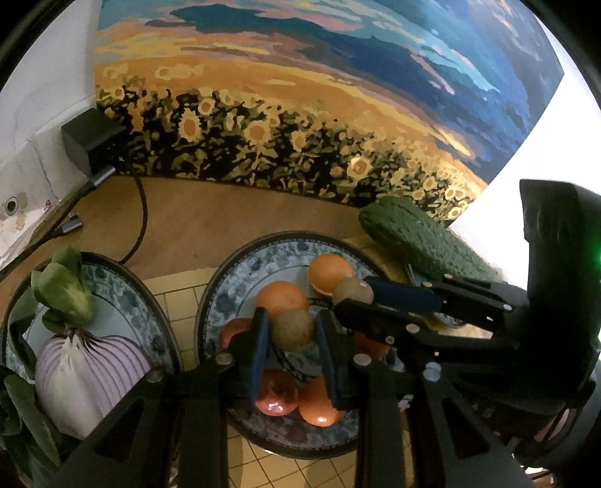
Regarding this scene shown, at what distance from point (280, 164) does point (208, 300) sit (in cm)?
15.0

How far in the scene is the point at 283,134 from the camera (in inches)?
7.48

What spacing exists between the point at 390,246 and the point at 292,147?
13.3cm

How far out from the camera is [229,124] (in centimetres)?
17.5

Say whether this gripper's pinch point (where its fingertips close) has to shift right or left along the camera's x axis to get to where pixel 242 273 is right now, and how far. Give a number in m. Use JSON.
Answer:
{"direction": "left", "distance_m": 0.035}

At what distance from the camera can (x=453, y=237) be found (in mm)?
231

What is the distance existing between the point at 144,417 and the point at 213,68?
213mm

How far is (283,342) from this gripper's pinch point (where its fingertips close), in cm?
2.0

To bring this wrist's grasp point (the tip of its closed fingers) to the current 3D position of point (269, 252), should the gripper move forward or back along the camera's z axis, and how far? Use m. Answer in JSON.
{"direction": "forward", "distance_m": 0.052}

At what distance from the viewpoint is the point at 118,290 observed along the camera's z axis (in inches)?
5.07

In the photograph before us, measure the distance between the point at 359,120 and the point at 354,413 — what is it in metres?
0.25

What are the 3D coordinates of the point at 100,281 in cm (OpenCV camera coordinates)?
(-14.0, 1.9, 12.6)

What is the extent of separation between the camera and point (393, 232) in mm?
193

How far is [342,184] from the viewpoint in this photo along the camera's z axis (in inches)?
9.67

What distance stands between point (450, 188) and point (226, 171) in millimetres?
288

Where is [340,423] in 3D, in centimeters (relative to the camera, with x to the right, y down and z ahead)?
(3.6, 12.2, 13.2)

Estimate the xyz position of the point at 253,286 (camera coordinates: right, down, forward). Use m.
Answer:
(-0.028, 0.023, 0.171)

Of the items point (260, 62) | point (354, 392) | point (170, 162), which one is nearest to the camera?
point (354, 392)

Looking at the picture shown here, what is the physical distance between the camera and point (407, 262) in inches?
8.43

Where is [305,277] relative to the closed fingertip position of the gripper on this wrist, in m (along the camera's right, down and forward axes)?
(0.013, -0.017, 0.059)

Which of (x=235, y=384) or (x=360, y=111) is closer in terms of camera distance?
(x=235, y=384)

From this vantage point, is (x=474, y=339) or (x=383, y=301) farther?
(x=383, y=301)

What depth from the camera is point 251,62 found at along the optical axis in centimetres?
12.9

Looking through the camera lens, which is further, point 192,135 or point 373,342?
point 192,135

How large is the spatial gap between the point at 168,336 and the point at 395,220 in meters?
0.20

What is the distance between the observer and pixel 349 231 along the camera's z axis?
9.93 inches

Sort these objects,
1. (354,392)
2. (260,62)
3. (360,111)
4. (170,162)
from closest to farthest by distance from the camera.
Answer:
(354,392)
(260,62)
(360,111)
(170,162)
